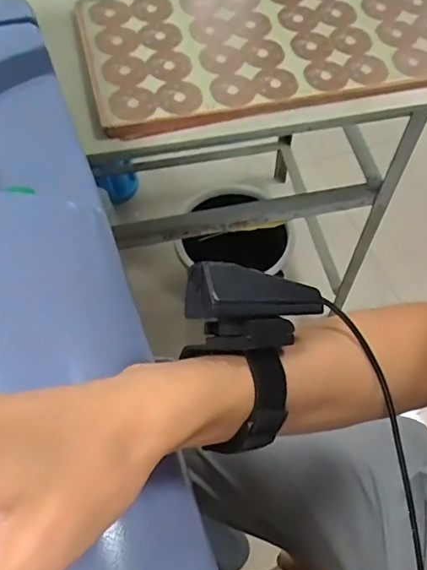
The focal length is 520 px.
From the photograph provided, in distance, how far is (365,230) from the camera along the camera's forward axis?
955 millimetres

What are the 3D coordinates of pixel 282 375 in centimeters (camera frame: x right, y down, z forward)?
(3.6, 4.7, 26.6)

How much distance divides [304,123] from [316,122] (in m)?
0.02

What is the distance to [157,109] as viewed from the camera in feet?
2.15

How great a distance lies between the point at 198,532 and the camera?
10.72 inches

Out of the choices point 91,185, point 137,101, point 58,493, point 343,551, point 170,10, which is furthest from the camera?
point 170,10

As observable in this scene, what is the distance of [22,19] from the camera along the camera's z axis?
403mm

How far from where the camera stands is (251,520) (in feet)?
1.55

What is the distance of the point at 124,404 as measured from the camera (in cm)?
22.0

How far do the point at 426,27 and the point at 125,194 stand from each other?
869mm

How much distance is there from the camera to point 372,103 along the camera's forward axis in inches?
26.87

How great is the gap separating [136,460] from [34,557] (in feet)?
0.17

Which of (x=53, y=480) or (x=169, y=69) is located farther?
(x=169, y=69)

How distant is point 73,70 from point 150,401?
605 millimetres

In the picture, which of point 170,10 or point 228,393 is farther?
point 170,10

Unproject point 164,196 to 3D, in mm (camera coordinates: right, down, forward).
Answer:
(-130, -235, 1433)

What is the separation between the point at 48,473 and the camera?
0.19 m

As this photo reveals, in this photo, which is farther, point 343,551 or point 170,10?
point 170,10

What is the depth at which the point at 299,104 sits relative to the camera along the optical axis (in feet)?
2.18

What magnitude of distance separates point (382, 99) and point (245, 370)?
550 mm

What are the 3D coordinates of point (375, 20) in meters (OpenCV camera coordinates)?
(0.230, -0.370, 0.746)

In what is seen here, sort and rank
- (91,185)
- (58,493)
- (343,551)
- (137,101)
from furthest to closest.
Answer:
1. (137,101)
2. (343,551)
3. (91,185)
4. (58,493)

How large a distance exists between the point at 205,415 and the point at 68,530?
0.08 m
